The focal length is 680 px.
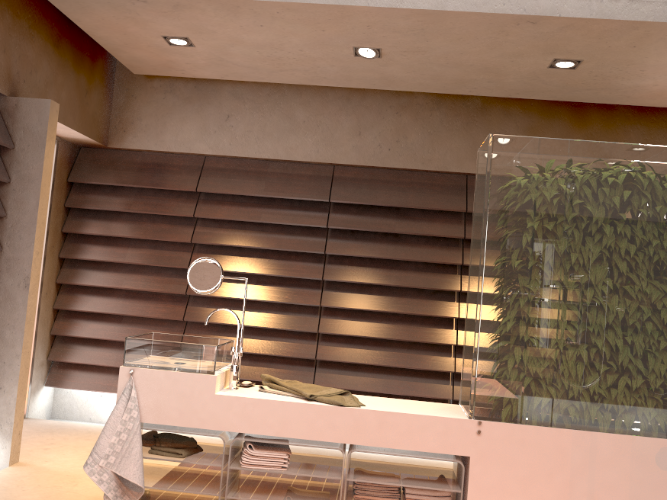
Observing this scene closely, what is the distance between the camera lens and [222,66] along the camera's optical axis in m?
4.51

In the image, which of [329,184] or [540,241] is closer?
[540,241]

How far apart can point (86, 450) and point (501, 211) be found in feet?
9.35

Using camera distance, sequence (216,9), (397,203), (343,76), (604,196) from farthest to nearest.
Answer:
(397,203) > (343,76) > (216,9) > (604,196)

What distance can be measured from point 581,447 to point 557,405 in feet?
0.62

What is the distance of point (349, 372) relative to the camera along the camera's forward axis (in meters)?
4.85

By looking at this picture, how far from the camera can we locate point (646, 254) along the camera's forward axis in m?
2.79

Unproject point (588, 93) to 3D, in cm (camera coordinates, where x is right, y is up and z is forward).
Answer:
(167, 103, 440)

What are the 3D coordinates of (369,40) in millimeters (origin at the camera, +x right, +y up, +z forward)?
(204, 1182, 3785)

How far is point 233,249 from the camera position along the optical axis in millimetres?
4997

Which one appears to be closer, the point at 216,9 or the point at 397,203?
the point at 216,9

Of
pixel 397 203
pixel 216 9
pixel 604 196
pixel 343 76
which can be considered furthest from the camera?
pixel 397 203

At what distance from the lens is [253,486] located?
3.02 m

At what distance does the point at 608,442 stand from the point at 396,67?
8.27ft

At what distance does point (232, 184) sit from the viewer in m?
4.97

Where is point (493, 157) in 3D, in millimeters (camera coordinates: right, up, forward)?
(677, 393, 2858)

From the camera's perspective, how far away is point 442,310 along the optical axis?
4.79 meters

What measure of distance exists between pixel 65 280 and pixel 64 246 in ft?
0.85

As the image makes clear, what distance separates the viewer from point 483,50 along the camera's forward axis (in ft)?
12.5

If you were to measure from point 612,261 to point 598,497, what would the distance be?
0.96 m

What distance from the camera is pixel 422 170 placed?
16.2ft

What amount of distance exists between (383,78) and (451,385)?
2.17m
